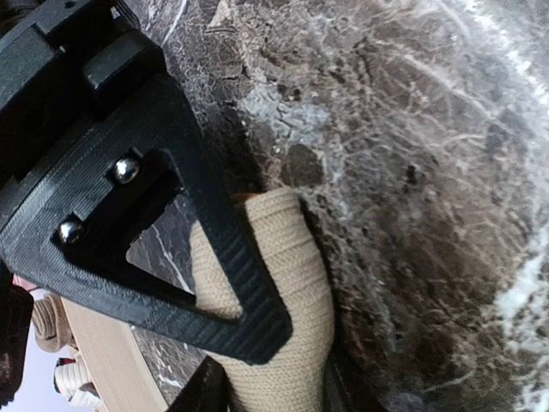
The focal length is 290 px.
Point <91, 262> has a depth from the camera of 6 cm.
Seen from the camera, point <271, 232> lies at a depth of 8 cm.
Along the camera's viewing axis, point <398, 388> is 8 cm out.
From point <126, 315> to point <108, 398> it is 20 cm.
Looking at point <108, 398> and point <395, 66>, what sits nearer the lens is point <395, 66>.
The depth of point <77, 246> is 6 cm.
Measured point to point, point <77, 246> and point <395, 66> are 10 cm apart.
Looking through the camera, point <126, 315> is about 7 cm away.
